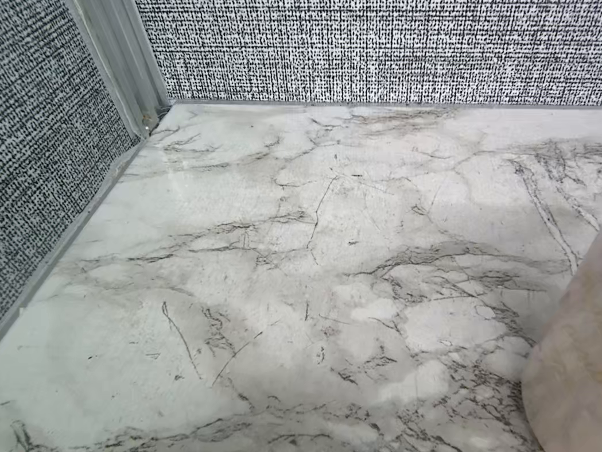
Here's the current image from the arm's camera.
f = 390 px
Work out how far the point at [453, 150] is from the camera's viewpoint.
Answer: 33.1 cm.
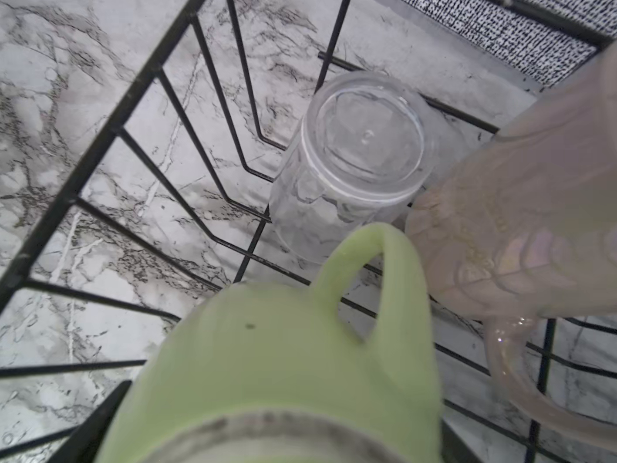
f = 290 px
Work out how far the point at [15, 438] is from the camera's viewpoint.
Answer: 14.3 cm.
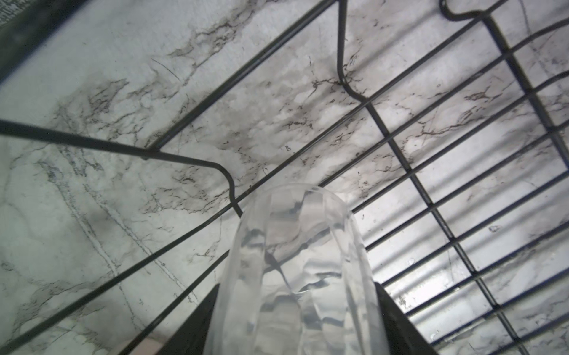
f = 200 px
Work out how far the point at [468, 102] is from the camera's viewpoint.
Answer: 14.3 cm.
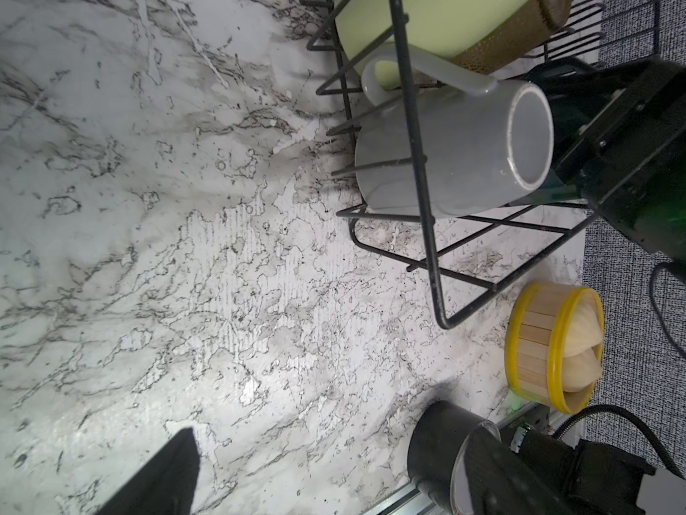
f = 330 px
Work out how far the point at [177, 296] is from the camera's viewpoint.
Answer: 19.4 cm.
